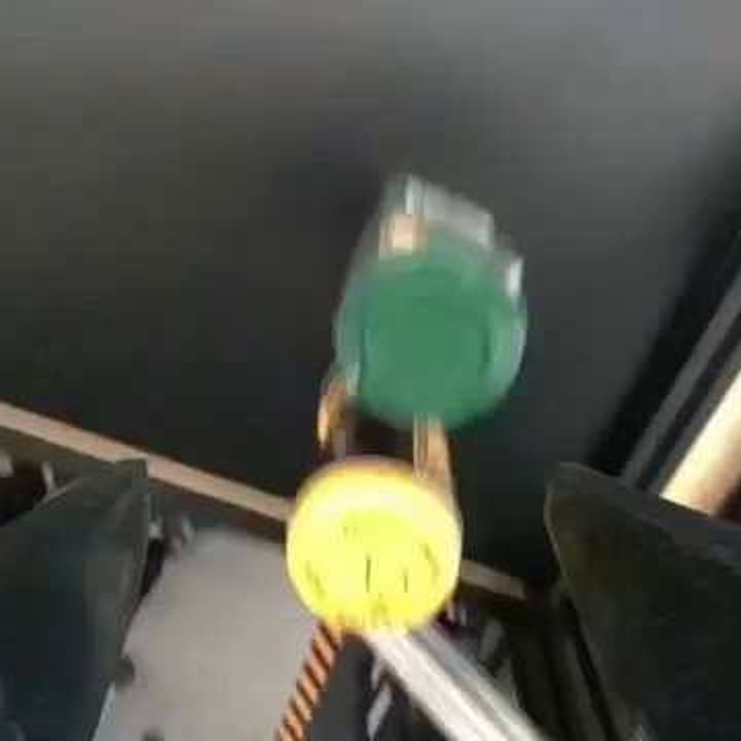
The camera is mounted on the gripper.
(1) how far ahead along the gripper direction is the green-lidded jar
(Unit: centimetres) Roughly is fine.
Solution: Roughly 6 centimetres.
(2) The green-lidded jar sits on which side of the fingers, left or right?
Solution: Right.
